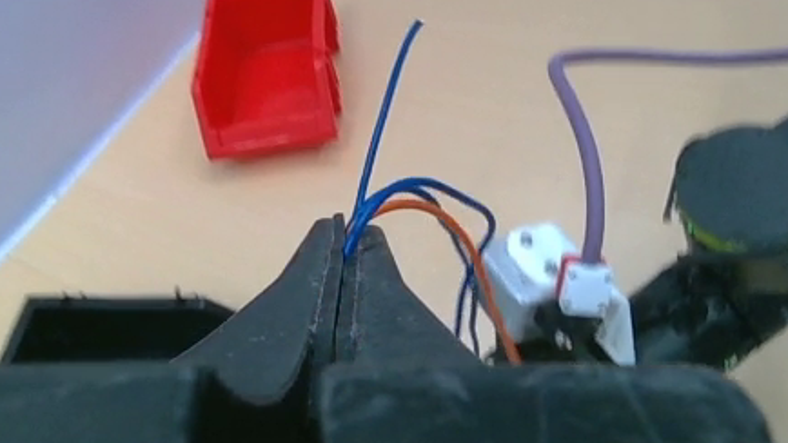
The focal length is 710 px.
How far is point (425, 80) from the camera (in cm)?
69.0
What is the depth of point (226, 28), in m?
0.714
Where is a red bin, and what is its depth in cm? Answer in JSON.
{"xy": [265, 66], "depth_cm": 74.0}
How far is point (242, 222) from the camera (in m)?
0.619
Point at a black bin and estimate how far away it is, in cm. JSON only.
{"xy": [109, 327], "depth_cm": 51.6}
